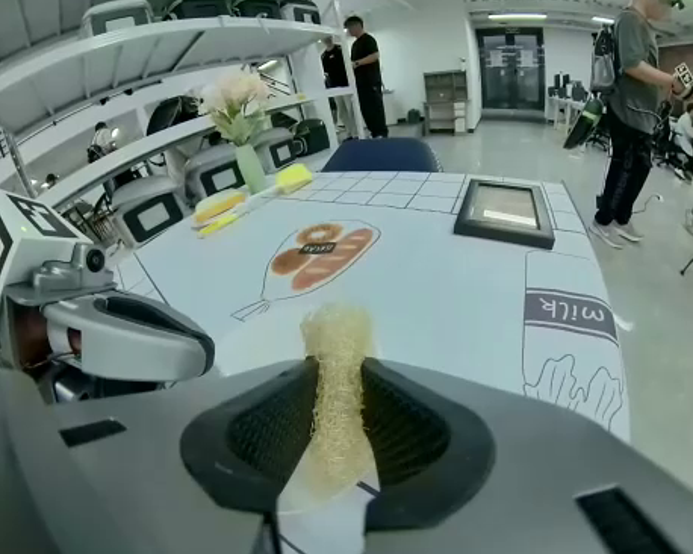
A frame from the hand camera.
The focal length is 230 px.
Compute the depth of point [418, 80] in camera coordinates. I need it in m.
approximately 3.431m
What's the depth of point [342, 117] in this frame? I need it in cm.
approximately 278.9cm
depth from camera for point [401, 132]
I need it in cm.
approximately 371.0cm
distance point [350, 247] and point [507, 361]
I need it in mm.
approximately 201mm
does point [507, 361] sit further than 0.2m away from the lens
no
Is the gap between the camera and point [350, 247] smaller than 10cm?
no
